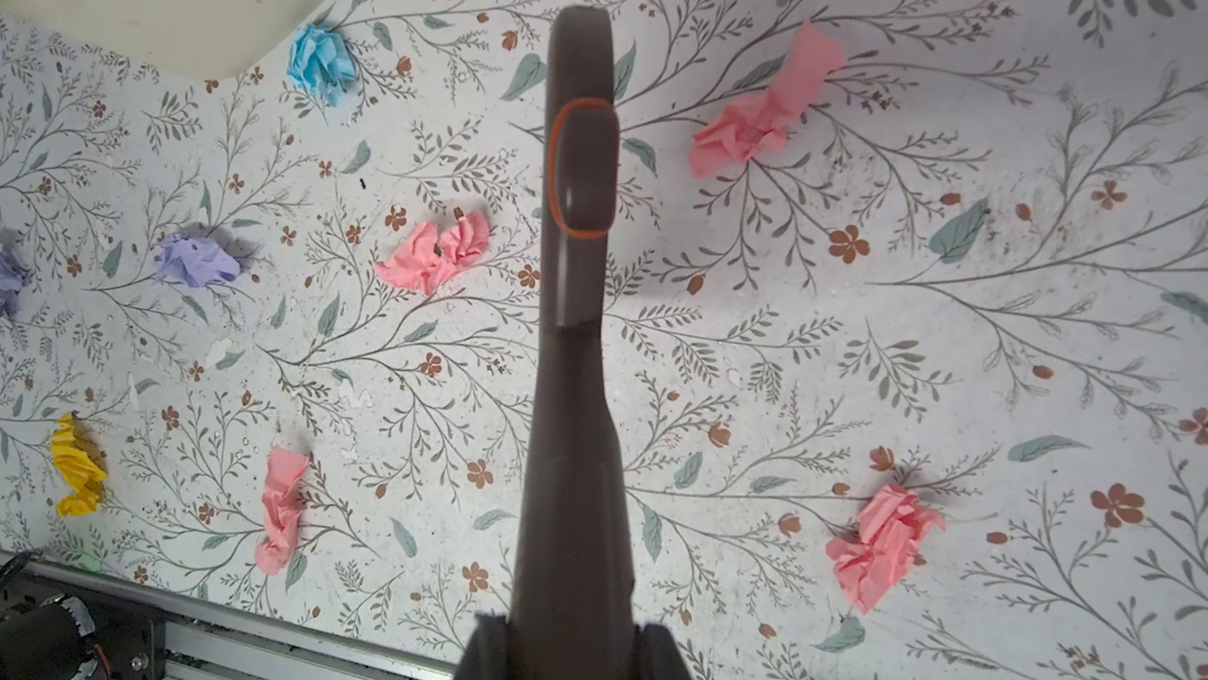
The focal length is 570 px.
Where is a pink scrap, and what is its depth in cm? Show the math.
Location: (894, 522)
Endpoints: (841, 585), (919, 504)
Size in pixels = √((919 - 841)² + (585 - 504)²) = 112 px
Physical size ≈ 5.4 cm
Distance from the camera = focal length · physical size / size in pixels = 570 · 5.4 / 112 = 27.5 cm
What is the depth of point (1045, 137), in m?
0.27
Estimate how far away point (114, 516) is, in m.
0.48
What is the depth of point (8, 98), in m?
0.52
